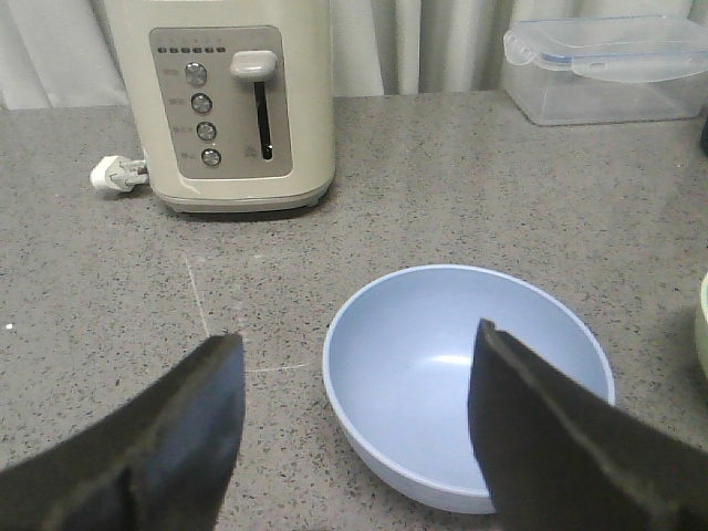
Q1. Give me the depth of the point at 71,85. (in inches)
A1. 24.2 inches

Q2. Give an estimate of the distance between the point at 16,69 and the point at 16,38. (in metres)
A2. 0.036 metres

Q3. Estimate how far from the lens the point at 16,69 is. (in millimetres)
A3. 600 millimetres

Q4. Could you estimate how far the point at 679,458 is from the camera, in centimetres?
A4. 6.8 centimetres

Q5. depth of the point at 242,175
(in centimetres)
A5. 40.8 centimetres

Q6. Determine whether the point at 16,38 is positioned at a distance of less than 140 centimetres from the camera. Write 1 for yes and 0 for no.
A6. 1

